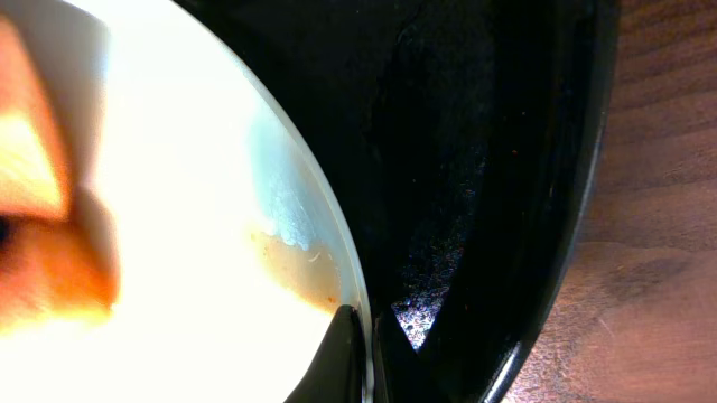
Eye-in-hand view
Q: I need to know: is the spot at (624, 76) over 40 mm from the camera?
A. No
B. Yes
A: B
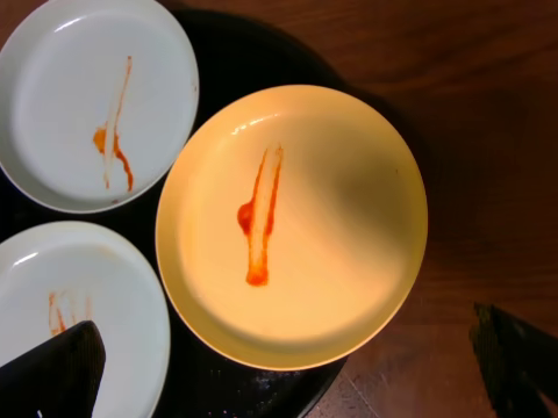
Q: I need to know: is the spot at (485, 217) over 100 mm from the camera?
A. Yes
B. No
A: A
